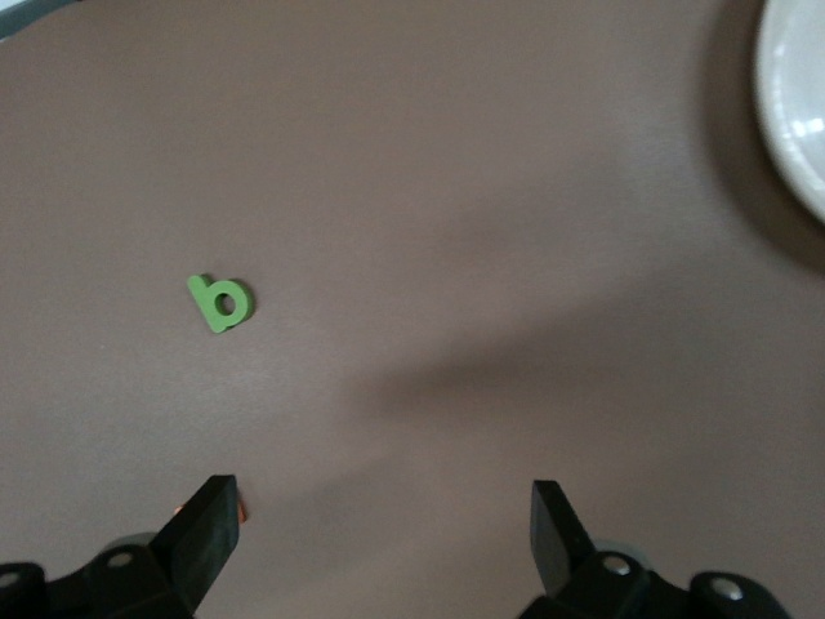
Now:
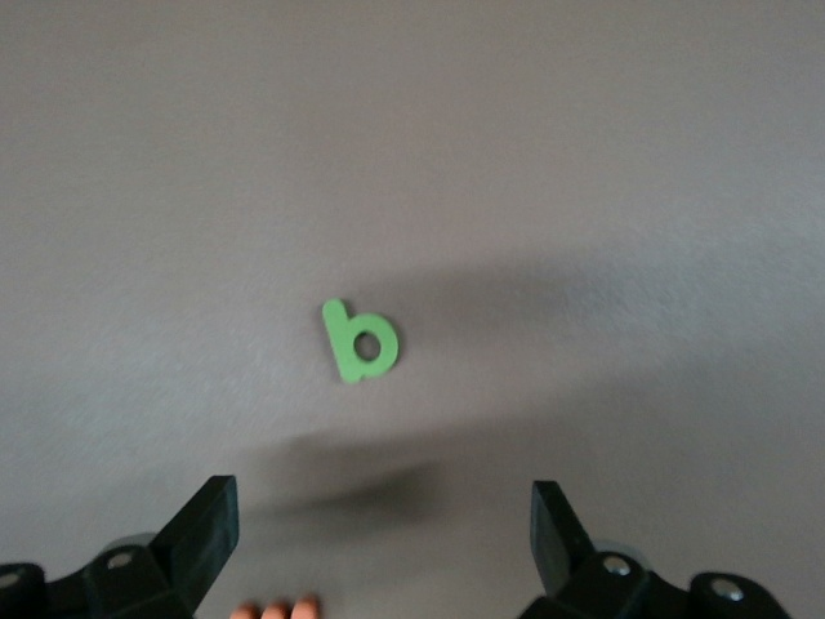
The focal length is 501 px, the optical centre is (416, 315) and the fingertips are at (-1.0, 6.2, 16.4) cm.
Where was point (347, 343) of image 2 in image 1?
[210, 304]
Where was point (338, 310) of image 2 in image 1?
[198, 281]
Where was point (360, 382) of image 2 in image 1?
[226, 331]
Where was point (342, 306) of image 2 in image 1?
[201, 278]
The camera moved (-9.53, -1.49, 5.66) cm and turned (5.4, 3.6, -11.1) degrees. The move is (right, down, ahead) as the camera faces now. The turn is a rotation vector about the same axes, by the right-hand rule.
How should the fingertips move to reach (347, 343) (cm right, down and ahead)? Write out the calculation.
In image 1: (210, 304)
Lens distortion: small
Without the rotation = (210, 304) rotated by (-5.4, -3.6, 11.1) degrees = (174, 308)
Shift in x = 174 - 347 = -173 px
Pixels from centre = 174 - 416 = -242 px
Depth = (focal length * move right - pixels from centre * move ahead) / shift = (501 * (-9.53) - (-242) * 5.66) / (-173) = (-4774.53 - (-1369.72)) / (-173) = -3404.81 / (-173) = 19.7 cm
Right of the camera = (x - centre x) * depth / focal length = (347 - 416) * 19.7 / 501 = -2.7 cm
Down from the camera = (y - centre y) * depth / focal length = (343 - 315) * 19.7 / 501 = 1.1 cm
From the fingertips = (right, down, depth) - fingertips = (-2.7, 1.1, 19.7) - (-1.0, 6.2, 16.4) = (-1.7, -5.1, 3.3) cm
Between the fingers? no
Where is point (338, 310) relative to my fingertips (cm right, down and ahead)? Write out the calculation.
In image 1: (198, 281)
Lens distortion: small
Without the rotation = (198, 281) rotated by (-5.4, -3.6, 11.1) degrees = (168, 282)
Shift in x = 168 - 338 = -170 px
Pixels from centre = 168 - 416 = -248 px
Depth = (focal length * move right - pixels from centre * move ahead) / shift = (501 * (-9.53) - (-248) * 5.66) / (-170) = (-4774.53 - (-1403.68)) / (-170) = -3370.85 / (-170) = 19.8 cm
Right of the camera = (x - centre x) * depth / focal length = (338 - 416) * 19.8 / 501 = -3.1 cm
Down from the camera = (y - centre y) * depth / focal length = (310 - 315) * 19.8 / 501 = -0.2 cm
From the fingertips = (right, down, depth) - fingertips = (-3.1, -0.2, 19.8) - (-1.0, 6.2, 16.4) = (-2.1, -6.4, 3.4) cm
Between the fingers? no
